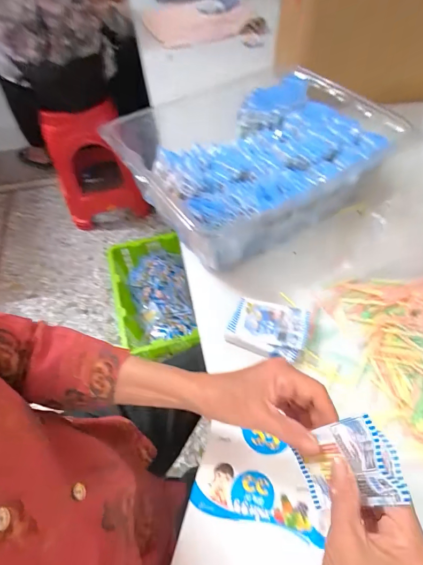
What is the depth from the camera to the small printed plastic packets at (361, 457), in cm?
26.5
